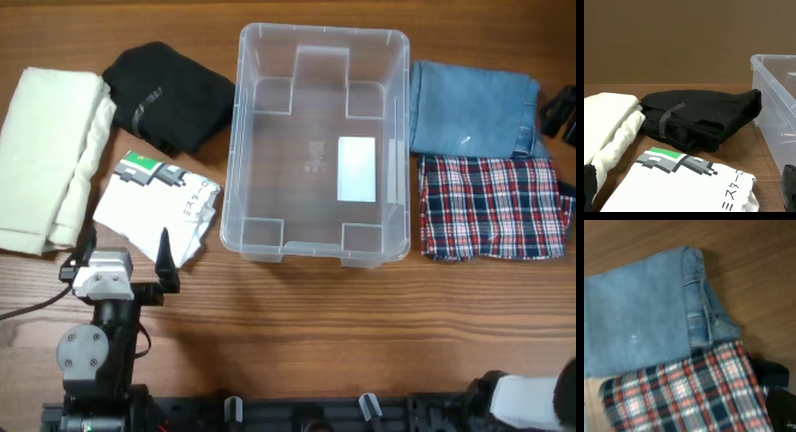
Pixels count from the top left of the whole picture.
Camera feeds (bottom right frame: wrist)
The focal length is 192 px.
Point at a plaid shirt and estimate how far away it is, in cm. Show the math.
Position in the image: (687, 396)
Endpoints: (602, 385), (758, 385)
Size in the image = 758 − 602 = 156 px
True size ≈ 22.4 cm
Distance from the camera = focal length × true size / size in the image = 192 × 22.4 / 156 = 27.6 cm
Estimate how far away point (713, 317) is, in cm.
27.3
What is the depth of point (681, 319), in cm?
26.7
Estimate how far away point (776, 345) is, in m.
0.28
